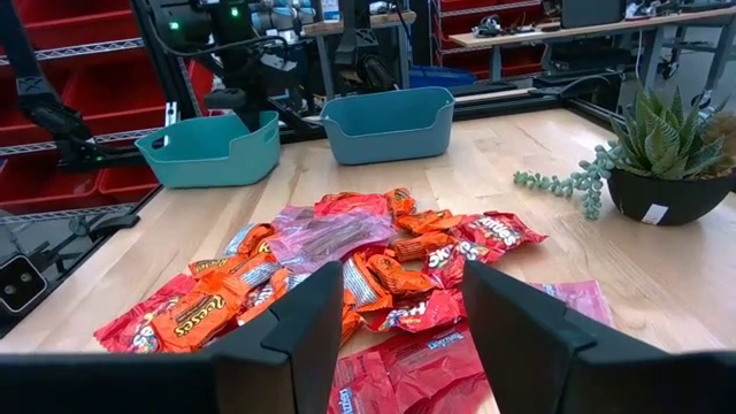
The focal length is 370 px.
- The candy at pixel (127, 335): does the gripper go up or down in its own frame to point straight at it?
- down
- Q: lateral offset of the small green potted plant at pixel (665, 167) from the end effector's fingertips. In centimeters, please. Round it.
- 24 cm to the right
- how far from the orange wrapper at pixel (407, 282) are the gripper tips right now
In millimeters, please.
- 186 mm
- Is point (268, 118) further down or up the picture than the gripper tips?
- up
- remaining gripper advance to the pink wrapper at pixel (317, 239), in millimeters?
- 225 mm
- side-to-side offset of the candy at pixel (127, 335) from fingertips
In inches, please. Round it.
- 8 in to the left
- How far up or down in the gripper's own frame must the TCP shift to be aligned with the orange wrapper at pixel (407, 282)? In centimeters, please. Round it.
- 10 cm down
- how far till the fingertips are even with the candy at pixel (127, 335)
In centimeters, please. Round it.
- 14 cm
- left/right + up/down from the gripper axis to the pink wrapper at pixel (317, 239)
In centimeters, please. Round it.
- 6 cm to the left and 9 cm down
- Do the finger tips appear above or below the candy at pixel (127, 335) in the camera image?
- above
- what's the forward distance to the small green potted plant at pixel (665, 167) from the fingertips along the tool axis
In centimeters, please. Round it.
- 21 cm
